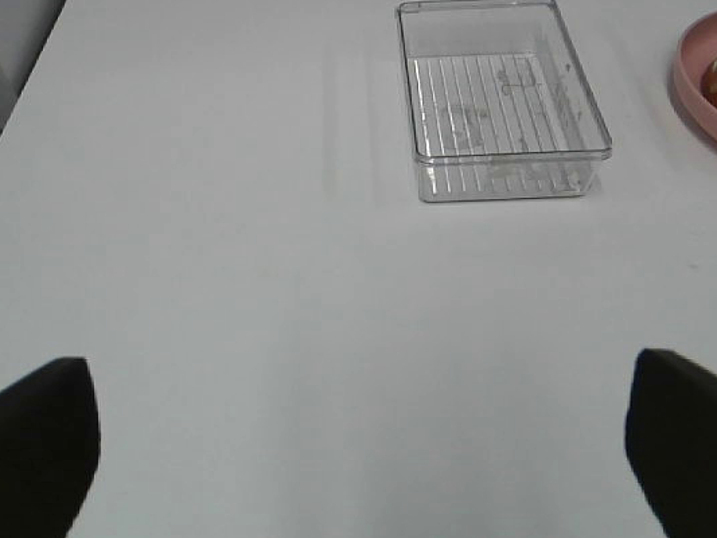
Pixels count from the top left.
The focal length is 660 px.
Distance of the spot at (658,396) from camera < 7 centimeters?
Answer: nope
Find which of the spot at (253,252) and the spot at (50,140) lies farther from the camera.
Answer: The spot at (50,140) sits farther back.
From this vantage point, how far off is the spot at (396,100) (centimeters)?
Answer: Somewhere near 54.8 centimeters.
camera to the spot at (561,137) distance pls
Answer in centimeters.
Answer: The camera is 51.8 centimeters from the spot at (561,137).
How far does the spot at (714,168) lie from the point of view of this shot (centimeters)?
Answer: Maybe 49.4 centimeters.
